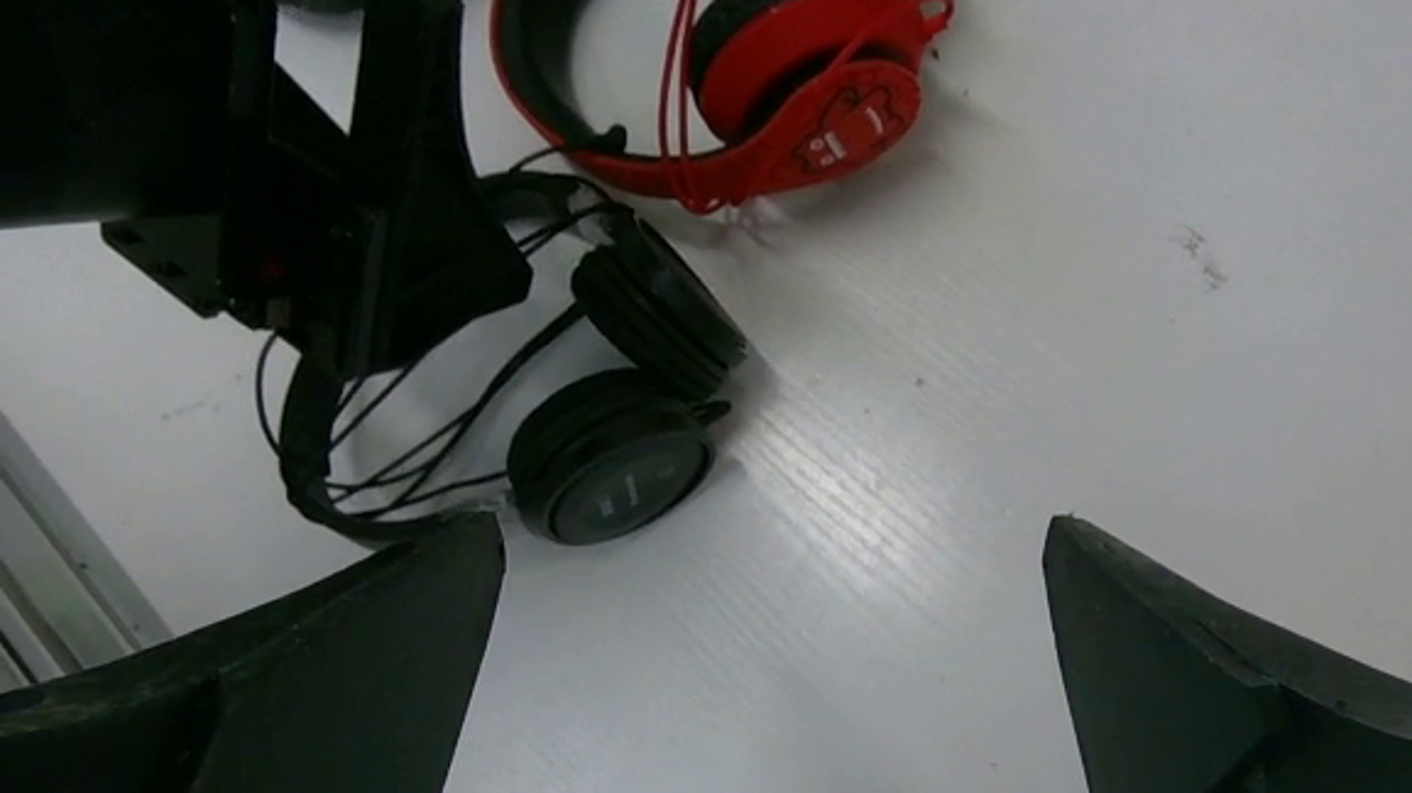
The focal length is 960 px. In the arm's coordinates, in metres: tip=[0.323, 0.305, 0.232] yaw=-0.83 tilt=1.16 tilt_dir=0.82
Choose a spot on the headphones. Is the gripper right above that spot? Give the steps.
Headphones: at (808, 50)
Where the gripper would land: (890, 629)
Offset right in the image: about -0.015 m
Offset up in the image: about 0.181 m
Image right, in the arm's axes = (cos(yaw), sin(yaw)) = (cos(-0.83), sin(-0.83)) = (0.675, -0.738)
Image up, in the arm's axes = (-sin(yaw), cos(yaw)) = (0.738, 0.675)
Move = offset right * image right + offset up * image up = -0.015 * (0.675, -0.738) + 0.181 * (0.738, 0.675) = (0.123, 0.133) m
Goal = tip + move = (0.323, 0.305) + (0.123, 0.133) = (0.446, 0.438) m
Length of the move = sqrt(0.123^2 + 0.133^2) = 0.181 m
Lined up (within 0.02 m)? 0.181 >= 0.02, so no
